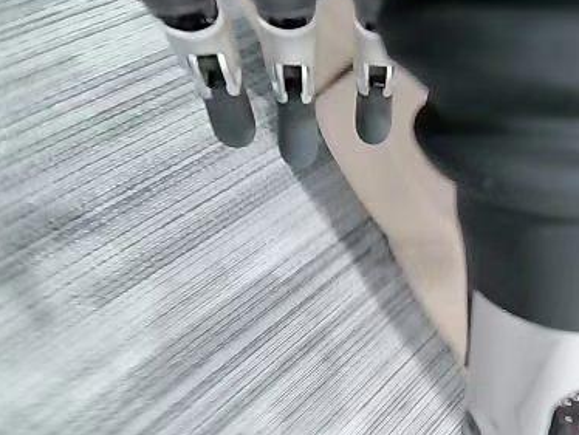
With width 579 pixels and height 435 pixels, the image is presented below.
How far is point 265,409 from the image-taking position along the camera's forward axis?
607 mm

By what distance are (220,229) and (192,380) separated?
18.4 cm

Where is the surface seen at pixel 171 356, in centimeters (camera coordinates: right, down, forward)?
(-13.6, 16.5, 58.4)

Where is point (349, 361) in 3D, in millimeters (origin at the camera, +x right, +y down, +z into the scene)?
(83, 201, 646)

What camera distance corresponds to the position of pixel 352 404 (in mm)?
640

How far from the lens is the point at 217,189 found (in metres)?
0.621

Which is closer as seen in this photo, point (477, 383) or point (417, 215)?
point (477, 383)

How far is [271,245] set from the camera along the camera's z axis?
2.074 ft

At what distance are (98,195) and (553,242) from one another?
0.580 metres

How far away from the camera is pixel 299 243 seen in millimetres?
644

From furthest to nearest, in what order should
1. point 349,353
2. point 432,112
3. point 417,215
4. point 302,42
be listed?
point 349,353 > point 417,215 > point 302,42 > point 432,112

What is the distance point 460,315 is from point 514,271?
525 mm

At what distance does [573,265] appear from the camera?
0.197 ft

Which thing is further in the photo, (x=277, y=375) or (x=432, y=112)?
(x=277, y=375)

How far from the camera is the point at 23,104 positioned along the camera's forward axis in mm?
575

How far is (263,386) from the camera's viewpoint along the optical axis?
609 mm

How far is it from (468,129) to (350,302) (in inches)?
24.06

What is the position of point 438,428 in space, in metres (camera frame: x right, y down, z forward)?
(0.227, 0.322, 0.678)

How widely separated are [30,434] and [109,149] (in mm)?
314

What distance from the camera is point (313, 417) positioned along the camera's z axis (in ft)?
2.044

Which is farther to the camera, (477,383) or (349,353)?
(349,353)

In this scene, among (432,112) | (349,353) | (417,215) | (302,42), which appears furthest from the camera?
(349,353)

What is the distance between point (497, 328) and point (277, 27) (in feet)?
0.395
